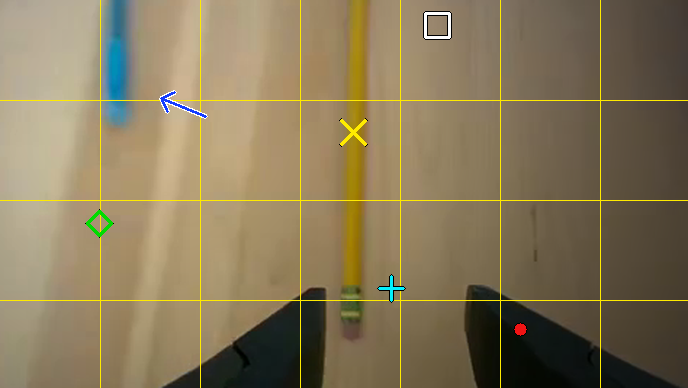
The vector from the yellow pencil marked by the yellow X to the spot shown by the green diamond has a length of 125 mm.
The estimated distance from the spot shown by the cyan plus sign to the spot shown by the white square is 117 mm.
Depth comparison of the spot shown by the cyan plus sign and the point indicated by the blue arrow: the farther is the point indicated by the blue arrow.
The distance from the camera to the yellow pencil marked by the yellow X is 198 mm.
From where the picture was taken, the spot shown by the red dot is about 79 mm away.
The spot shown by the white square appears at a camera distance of 210 mm.
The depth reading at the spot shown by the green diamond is 219 mm.
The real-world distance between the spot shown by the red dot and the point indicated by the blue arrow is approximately 207 mm.
